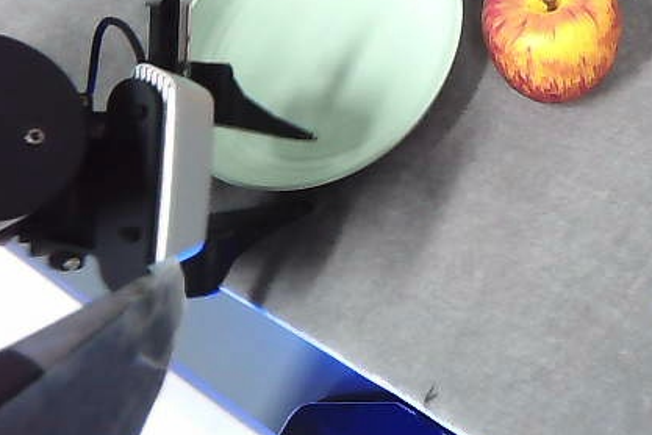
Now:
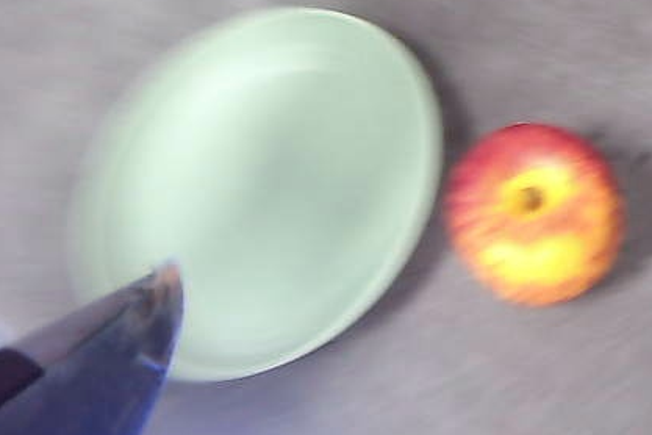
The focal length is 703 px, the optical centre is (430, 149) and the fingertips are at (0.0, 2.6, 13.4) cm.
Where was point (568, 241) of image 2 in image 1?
[580, 25]
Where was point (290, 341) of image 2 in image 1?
[349, 156]
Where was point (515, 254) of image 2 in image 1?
[538, 40]
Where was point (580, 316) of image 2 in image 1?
[593, 111]
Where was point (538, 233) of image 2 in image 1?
[556, 22]
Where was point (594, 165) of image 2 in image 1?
out of view
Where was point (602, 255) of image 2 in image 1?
[609, 40]
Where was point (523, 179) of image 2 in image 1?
out of view
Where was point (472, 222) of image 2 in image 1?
[504, 23]
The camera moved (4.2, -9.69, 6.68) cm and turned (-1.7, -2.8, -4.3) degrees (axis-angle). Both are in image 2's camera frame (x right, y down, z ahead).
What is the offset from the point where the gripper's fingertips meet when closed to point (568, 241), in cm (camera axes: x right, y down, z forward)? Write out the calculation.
Same point in image 1: (580, 25)
Lens distortion: small
With the camera's turn undone = (580, 25) rotated by (1.7, 2.8, 4.3) degrees = (627, 15)
Shift in y = 15 - 241 = -226 px
Pixels from centre = 15 - 149 = -134 px
Depth = (focal length × move down - pixels from centre × move ahead) / shift = (703 × (-9.69) - (-134) × 6.68) / (-226) = (-6812.07 - (-895.12)) / (-226) = -5916.95 / (-226) = 26.2 cm
Right of the camera = (x - centre x) × depth / focal length = (568 - 430) × 26.2 / 703 = 5.1 cm
Down from the camera = (y - centre y) × depth / focal length = (241 - 149) × 26.2 / 703 = 3.4 cm
Offset = (right, down, depth) - fingertips = (5.1, 3.4, 26.2) - (0.0, 2.6, 13.4) = (5.1, 0.8, 12.8) cm
If I closed now, would that point be between the fingertips? no
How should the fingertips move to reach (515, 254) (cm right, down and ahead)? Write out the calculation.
Same point in image 1: (538, 40)
Lens distortion: small
With the camera's turn undone = (538, 40) rotated by (1.7, 2.8, 4.3) degrees = (583, 27)
Shift in y = 27 - 254 = -227 px
Pixels from centre = 27 - 149 = -122 px
Depth = (focal length × move down - pixels from centre × move ahead) / shift = (703 × (-9.69) - (-122) × 6.68) / (-227) = (-6812.07 - (-814.96)) / (-227) = -5997.11 / (-227) = 26.4 cm
Right of the camera = (x - centre x) × depth / focal length = (515 - 430) × 26.4 / 703 = 3.2 cm
Down from the camera = (y - centre y) × depth / focal length = (254 - 149) × 26.4 / 703 = 3.9 cm
Offset = (right, down, depth) - fingertips = (3.2, 3.9, 26.4) - (0.0, 2.6, 13.4) = (3.2, 1.3, 13.0) cm
If I closed now, would that point be between the fingertips? no
